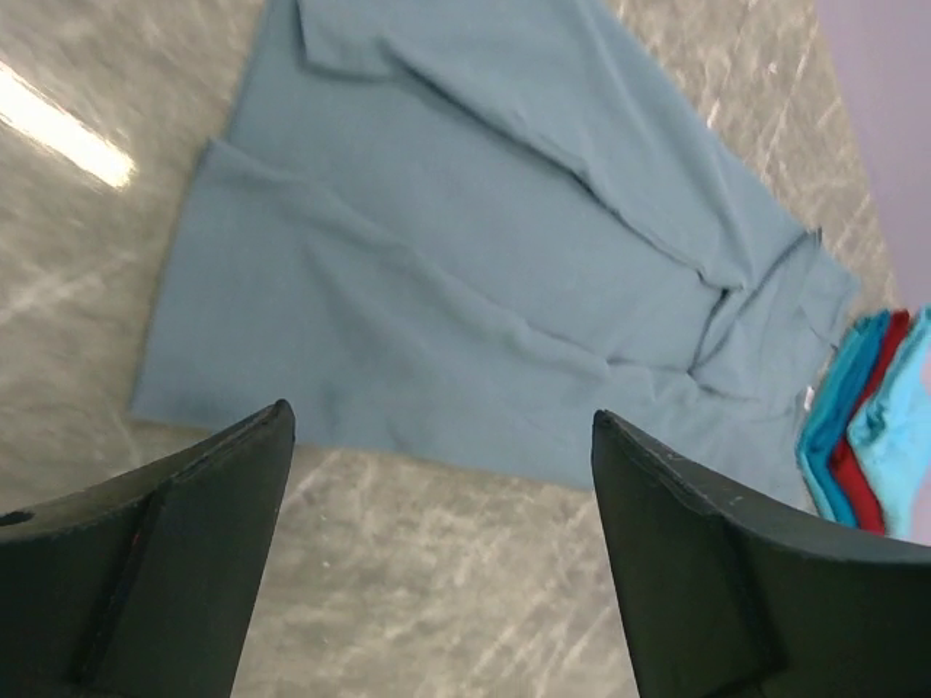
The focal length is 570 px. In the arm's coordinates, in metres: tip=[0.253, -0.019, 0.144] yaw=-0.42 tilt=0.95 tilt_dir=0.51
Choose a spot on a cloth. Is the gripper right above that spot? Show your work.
Cloth: pixel (467, 231)
Going straight down, the gripper lands at: (260, 351)
Gap right in the picture ≈ 0.116 m
Gap up in the picture ≈ 0.055 m
Picture right, in the arm's axes = (cos(yaw), sin(yaw)) = (cos(-0.42), sin(-0.42)) = (0.913, -0.408)
Picture up, in the arm's axes = (-sin(yaw), cos(yaw)) = (0.408, 0.913)
Move = gap right × picture right + gap up × picture up = 0.116 × (0.913, -0.408) + 0.055 × (0.408, 0.913) = (0.128, 0.003) m
Target = tip + move = (0.253, -0.019) + (0.128, 0.003) = (0.381, -0.016) m
Distance to move = √(0.128² + 0.003²) = 0.128 m
Lined up (within 0.02 m)? 0.128 ≥ 0.02, so no
